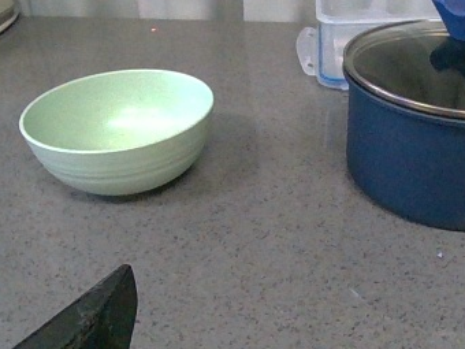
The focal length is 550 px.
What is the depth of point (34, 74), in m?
0.584
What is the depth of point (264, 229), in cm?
35.2
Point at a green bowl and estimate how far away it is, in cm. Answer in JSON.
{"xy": [118, 132], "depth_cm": 43.3}
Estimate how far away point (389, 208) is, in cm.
36.5
